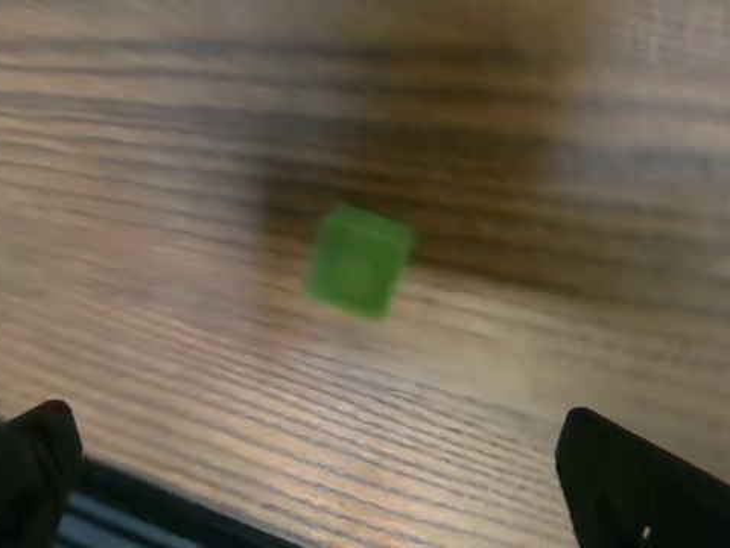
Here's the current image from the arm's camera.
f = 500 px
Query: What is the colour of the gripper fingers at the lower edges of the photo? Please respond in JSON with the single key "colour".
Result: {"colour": "black"}
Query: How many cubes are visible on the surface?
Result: There is one cube on the surface.
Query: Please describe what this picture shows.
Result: The picture shows a small green cube resting on a brown wood-grain surface, with two dark gripper fingers visible at the lower left and lower right.
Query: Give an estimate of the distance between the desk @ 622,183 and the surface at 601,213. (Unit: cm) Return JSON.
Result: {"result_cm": 1.0}
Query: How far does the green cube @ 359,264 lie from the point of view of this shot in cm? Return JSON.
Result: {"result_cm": 14.5}
